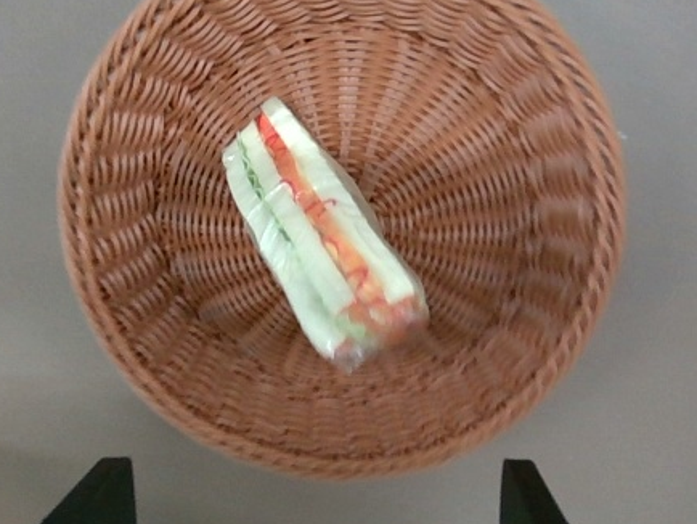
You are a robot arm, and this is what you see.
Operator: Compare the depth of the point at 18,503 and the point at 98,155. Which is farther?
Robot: point at 18,503
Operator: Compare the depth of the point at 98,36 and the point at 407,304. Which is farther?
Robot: point at 98,36
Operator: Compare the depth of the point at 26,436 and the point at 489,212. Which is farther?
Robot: point at 26,436
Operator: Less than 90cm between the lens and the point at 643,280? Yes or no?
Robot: yes
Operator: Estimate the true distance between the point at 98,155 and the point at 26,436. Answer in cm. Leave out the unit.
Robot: 22.4
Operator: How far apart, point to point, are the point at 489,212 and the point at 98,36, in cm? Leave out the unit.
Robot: 24.1
